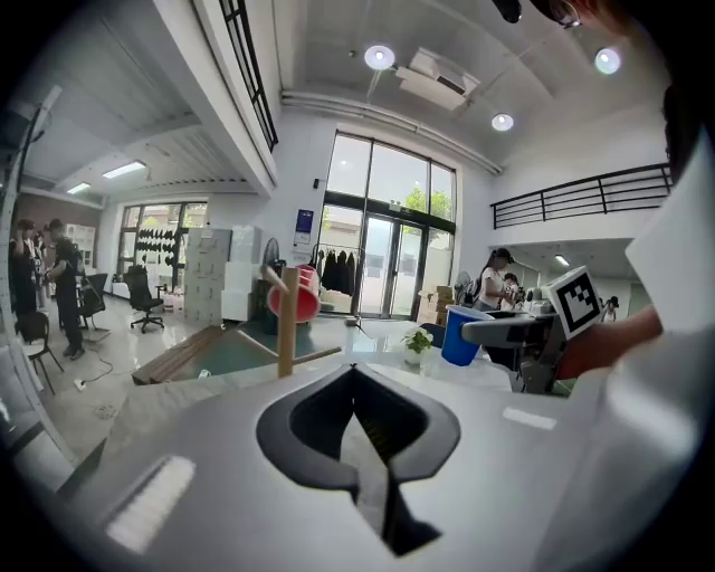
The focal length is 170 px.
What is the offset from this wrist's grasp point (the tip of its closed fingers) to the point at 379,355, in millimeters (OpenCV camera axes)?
(107, 264, 577)

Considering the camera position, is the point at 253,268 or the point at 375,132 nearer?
the point at 253,268

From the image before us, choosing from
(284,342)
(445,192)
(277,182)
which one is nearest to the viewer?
(284,342)

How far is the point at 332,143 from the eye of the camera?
3144 millimetres

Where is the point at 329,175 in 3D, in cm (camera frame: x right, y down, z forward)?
(-52.5, -238.6, 338.8)

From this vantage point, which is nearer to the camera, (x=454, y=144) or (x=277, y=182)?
(x=277, y=182)

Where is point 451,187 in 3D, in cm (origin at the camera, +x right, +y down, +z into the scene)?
(290.1, -278.9, 412.4)

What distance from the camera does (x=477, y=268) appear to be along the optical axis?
410.0 centimetres

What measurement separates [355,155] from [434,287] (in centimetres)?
363.7

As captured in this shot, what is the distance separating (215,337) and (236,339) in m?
0.366

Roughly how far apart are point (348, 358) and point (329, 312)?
10.507 feet

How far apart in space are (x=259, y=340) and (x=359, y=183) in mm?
3732

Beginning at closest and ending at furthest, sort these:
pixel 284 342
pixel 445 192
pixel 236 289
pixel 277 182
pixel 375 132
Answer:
pixel 284 342
pixel 236 289
pixel 277 182
pixel 375 132
pixel 445 192

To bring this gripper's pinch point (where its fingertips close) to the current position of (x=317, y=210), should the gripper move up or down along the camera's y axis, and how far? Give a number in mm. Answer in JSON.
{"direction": "up", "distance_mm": 1491}

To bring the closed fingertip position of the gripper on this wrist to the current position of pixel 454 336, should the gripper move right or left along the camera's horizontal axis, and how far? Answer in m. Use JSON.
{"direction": "right", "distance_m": 0.117}

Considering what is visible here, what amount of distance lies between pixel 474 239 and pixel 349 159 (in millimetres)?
3901

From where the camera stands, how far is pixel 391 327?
342.5 cm

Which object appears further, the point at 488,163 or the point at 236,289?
the point at 488,163

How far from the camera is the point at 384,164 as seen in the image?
3.693 meters

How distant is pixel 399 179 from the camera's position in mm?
3796

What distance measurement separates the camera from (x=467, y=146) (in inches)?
129.47

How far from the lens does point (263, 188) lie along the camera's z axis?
8.358 ft

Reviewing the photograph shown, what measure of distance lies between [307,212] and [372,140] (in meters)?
2.682

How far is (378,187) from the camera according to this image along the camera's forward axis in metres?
3.691

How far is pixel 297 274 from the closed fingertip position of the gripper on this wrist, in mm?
127

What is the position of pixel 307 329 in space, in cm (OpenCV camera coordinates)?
(-78.3, 81.8, 283.9)

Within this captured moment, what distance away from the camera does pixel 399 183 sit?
12.470 ft
